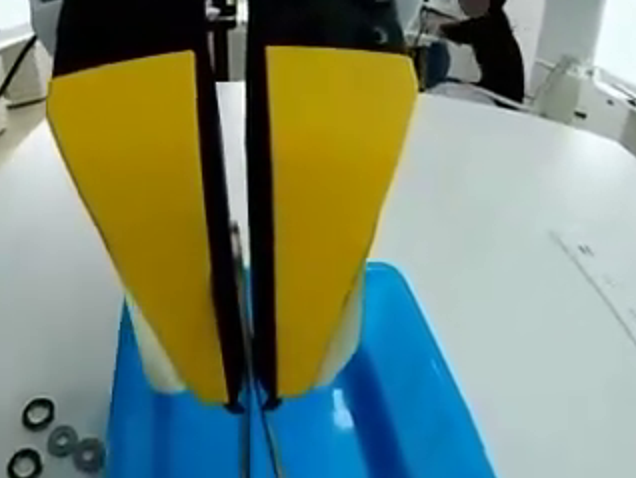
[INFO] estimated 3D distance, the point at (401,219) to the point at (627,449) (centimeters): 23.7
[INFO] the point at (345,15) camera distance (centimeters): 5.6
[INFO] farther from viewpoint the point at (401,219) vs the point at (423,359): point at (401,219)
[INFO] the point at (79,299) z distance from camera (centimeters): 22.7
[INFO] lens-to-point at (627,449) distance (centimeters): 17.6
